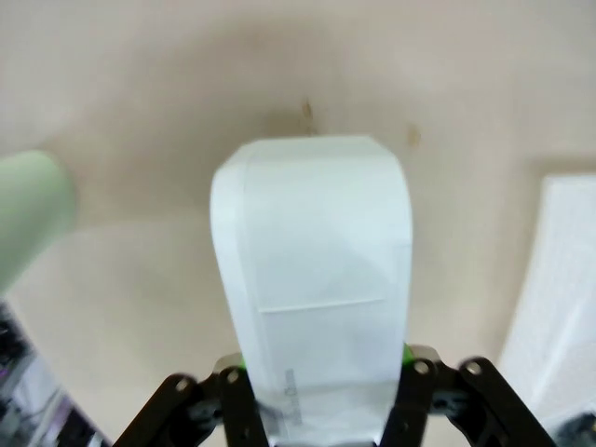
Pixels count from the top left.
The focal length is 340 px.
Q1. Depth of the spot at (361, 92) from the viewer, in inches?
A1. 6.5 in

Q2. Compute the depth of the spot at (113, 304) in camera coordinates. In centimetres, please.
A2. 23.6 cm

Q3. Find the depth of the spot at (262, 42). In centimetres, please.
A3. 15.5 cm

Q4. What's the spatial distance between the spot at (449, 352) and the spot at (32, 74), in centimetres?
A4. 37.8 cm

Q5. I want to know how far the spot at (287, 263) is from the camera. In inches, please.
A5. 2.9 in

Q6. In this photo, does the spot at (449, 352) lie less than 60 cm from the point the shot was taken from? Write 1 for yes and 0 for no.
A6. 1

